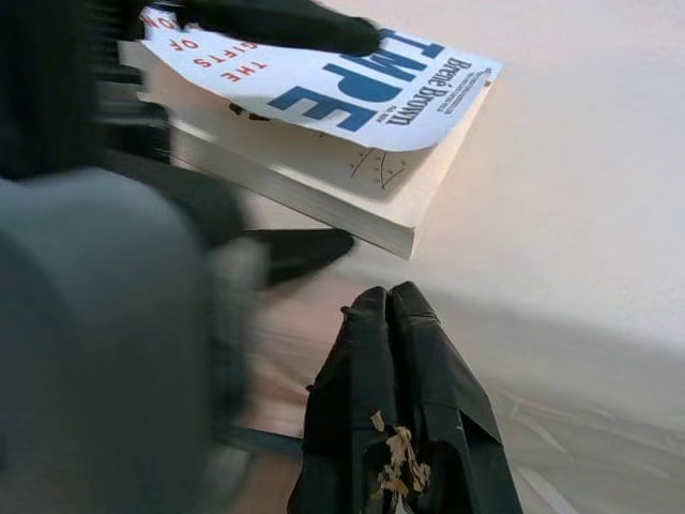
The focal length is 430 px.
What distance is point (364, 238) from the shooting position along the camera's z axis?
0.613 feet

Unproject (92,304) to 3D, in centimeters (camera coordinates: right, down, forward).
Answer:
(-4.0, 0.8, 6.8)

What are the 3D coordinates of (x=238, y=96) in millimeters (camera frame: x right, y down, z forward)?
(-46, -67, 187)

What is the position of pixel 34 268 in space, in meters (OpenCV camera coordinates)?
(-0.046, 0.002, 0.064)

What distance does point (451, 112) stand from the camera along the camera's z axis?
0.636 ft

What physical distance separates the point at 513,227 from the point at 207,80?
15.0cm

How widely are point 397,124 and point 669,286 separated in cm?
12.3

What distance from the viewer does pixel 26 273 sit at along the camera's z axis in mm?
64

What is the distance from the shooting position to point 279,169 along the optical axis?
0.191 meters

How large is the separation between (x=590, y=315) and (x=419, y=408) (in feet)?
0.419

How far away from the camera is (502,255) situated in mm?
180

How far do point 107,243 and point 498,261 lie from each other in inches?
5.81

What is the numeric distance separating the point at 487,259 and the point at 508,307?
0.023m

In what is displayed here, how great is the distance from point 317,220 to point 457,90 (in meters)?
0.097

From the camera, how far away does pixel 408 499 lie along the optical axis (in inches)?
2.38

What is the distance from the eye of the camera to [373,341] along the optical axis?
0.241ft

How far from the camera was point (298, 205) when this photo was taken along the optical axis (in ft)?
0.645

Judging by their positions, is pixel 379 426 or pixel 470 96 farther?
pixel 470 96

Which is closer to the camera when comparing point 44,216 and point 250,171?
point 44,216

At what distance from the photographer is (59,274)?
0.066 m
